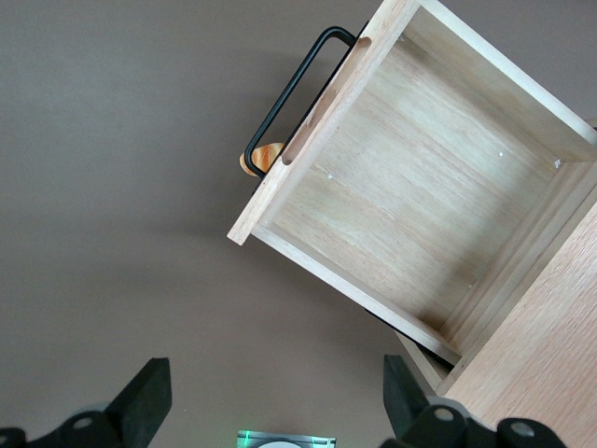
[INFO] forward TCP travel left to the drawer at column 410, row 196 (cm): 28.6
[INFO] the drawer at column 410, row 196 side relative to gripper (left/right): right
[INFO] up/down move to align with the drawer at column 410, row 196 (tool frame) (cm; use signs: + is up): 4.5
